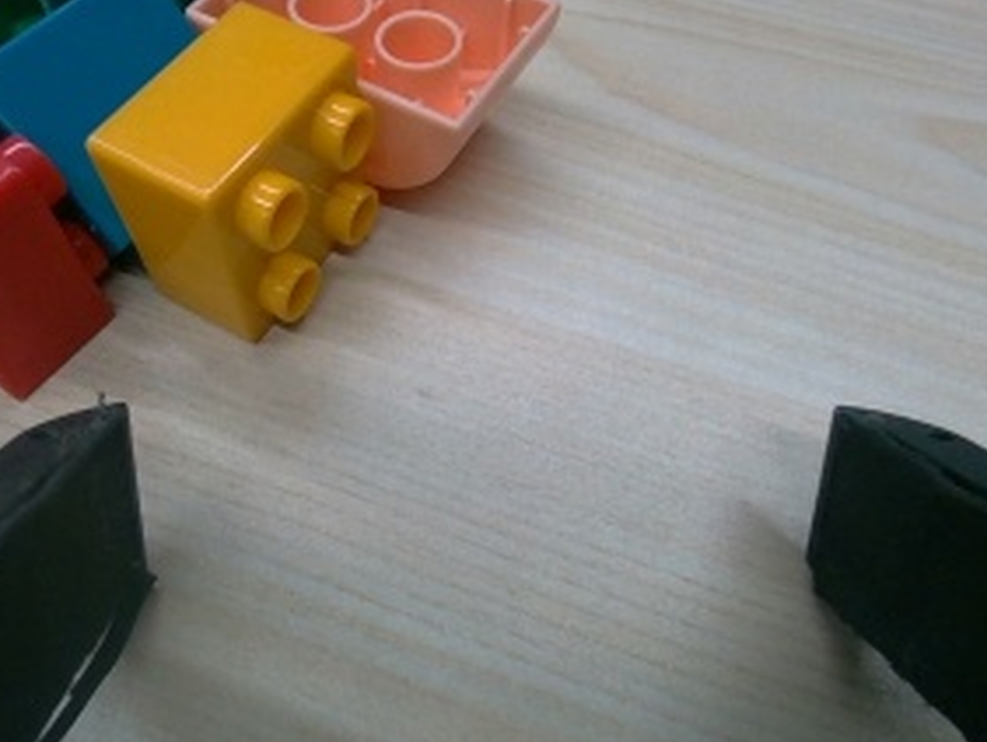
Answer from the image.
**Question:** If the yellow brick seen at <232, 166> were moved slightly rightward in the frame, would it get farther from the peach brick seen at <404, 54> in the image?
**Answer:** no

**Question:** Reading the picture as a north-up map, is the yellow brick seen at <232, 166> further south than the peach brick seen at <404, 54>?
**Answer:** yes

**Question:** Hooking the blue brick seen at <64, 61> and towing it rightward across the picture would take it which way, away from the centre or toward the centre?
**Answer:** toward the centre

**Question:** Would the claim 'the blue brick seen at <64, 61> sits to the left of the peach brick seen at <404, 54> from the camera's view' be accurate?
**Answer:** yes

